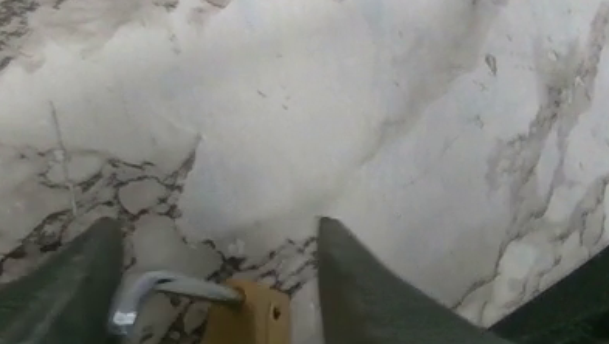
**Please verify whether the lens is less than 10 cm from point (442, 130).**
No.

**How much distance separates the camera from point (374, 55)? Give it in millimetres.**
222 mm.

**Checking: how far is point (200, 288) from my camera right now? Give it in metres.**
0.166 m.

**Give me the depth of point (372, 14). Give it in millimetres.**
224 mm.

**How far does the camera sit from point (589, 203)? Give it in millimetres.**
286 mm.

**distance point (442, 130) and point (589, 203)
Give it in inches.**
3.5 in.

